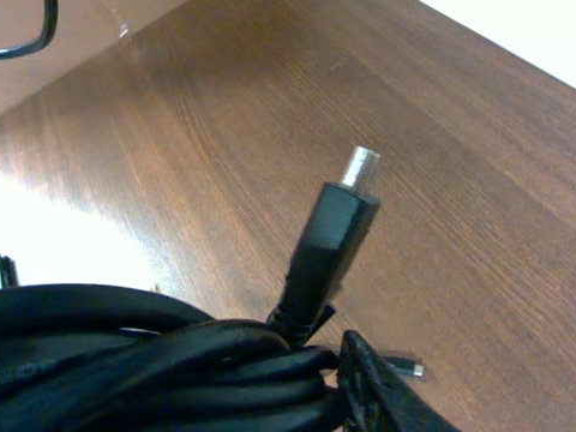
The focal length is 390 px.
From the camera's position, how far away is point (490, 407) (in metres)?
0.345

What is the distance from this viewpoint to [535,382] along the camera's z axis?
347 mm

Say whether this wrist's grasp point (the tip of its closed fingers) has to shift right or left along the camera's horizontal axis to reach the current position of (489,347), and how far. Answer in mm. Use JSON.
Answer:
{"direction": "right", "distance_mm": 190}

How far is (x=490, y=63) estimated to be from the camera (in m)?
0.530

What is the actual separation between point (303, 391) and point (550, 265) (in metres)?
0.411

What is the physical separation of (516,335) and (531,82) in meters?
0.322

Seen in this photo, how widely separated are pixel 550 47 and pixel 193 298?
523 mm

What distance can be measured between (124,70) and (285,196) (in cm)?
44.9

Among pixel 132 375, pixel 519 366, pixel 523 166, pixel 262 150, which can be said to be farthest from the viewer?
pixel 262 150

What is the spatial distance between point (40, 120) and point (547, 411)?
33.23 inches

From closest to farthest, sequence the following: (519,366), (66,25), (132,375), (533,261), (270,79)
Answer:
1. (132,375)
2. (519,366)
3. (533,261)
4. (270,79)
5. (66,25)

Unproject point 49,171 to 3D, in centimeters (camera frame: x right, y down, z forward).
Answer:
(-39.7, -7.5, 62.6)

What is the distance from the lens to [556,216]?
41.3 centimetres

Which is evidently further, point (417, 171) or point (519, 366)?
point (417, 171)

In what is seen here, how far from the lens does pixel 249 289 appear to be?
44.5 cm

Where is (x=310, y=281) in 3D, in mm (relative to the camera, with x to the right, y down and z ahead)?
(6, 18, 108)

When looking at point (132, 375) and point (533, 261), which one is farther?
point (533, 261)

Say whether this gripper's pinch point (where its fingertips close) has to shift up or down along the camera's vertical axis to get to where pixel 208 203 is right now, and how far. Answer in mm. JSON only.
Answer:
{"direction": "up", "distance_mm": 51}

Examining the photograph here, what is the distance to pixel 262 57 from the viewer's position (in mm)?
642

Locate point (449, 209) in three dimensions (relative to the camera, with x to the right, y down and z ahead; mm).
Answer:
(179, -7, 442)

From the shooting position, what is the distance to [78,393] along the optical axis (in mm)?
65

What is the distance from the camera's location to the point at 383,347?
0.386 metres

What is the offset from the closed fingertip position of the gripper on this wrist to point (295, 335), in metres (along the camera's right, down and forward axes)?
(0.007, -0.002, 0.012)

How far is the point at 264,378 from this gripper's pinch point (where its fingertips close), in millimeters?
23

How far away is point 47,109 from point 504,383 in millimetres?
819

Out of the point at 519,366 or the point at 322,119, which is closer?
the point at 519,366

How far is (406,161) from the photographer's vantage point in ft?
1.587
